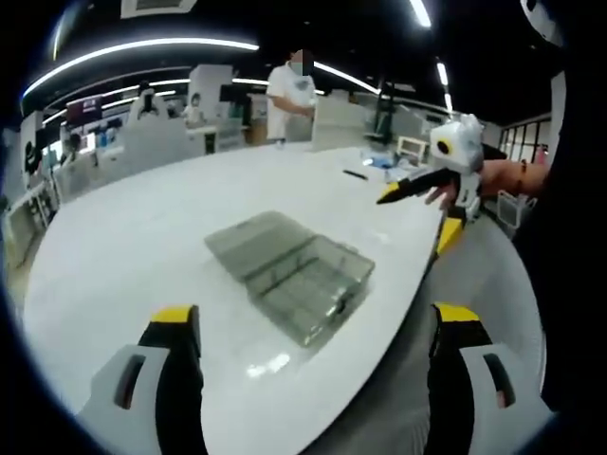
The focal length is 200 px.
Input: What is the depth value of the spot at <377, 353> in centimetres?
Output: The camera is 21.0 cm from the spot at <377, 353>.
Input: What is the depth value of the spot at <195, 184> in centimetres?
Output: The camera is 63.7 cm from the spot at <195, 184>.
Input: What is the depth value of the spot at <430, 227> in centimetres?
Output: The camera is 50.5 cm from the spot at <430, 227>.
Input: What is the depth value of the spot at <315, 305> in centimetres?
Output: The camera is 27.5 cm from the spot at <315, 305>.
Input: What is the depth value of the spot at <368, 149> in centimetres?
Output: The camera is 151.7 cm from the spot at <368, 149>.
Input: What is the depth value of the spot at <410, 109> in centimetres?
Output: The camera is 423.1 cm from the spot at <410, 109>.
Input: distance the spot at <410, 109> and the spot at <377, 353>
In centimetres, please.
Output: approx 564.7 cm
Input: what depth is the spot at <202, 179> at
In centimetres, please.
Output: Its depth is about 67.6 cm.
